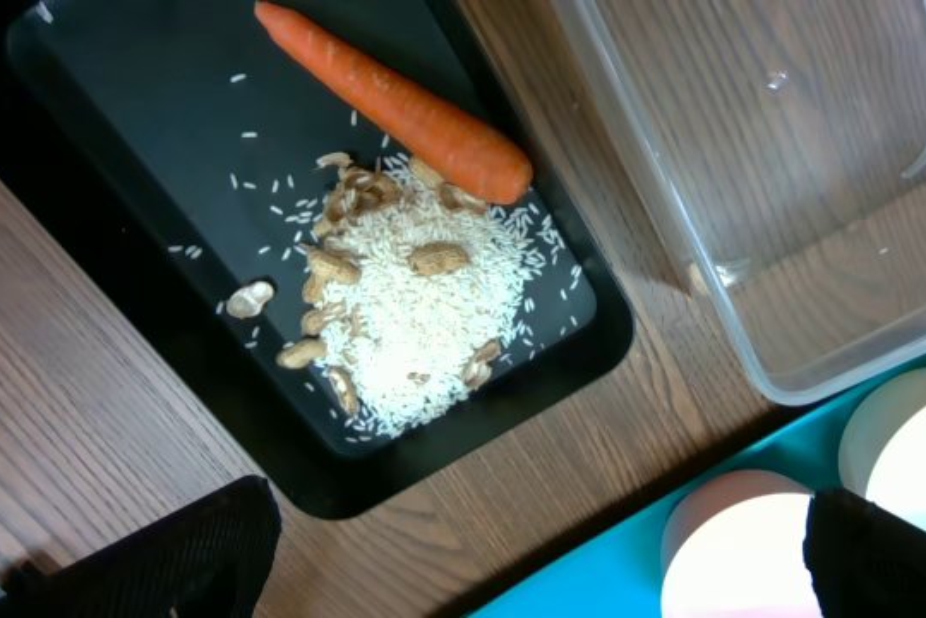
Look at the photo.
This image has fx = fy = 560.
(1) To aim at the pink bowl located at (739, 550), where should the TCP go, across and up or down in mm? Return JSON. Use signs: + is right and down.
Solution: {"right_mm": 103, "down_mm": 168}
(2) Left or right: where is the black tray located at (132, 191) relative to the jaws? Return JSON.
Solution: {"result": "left"}
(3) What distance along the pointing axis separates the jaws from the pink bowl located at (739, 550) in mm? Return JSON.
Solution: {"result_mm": 135}
